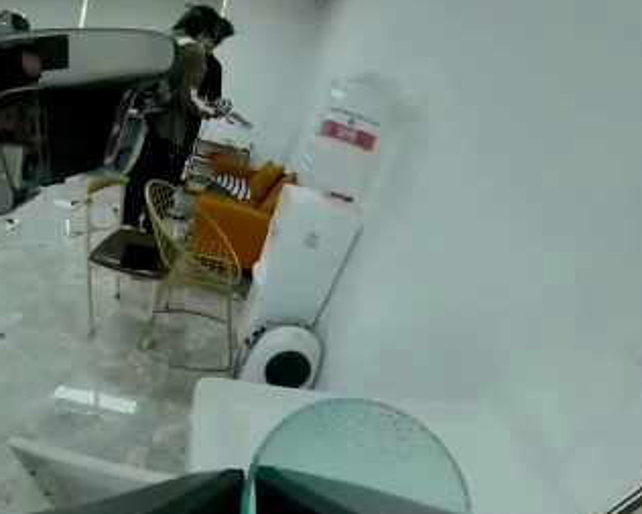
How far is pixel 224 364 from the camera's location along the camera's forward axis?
134.9 centimetres

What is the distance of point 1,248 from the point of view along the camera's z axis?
4.430 feet

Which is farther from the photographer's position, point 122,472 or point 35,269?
point 35,269

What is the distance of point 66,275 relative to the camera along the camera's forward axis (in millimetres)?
1410

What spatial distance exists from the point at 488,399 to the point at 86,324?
1591mm

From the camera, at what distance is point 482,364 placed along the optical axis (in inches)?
22.54

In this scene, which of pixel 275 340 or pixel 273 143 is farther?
pixel 273 143

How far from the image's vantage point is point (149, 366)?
1144mm

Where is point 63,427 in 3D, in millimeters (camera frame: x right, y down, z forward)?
(-889, 578, 724)

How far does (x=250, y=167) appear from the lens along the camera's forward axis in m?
3.755

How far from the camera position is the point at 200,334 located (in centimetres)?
146.8

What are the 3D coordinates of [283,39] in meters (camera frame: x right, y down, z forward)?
(-0.323, -2.515, 3.289)

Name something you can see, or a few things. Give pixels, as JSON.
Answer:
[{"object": "white counter", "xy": [494, 470]}, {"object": "disc", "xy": [362, 450]}]

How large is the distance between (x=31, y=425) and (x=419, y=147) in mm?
1630

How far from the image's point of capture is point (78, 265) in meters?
1.534

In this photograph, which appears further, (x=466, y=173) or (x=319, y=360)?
(x=319, y=360)

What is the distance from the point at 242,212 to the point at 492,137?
142.7cm

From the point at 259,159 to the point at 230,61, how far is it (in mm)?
1200
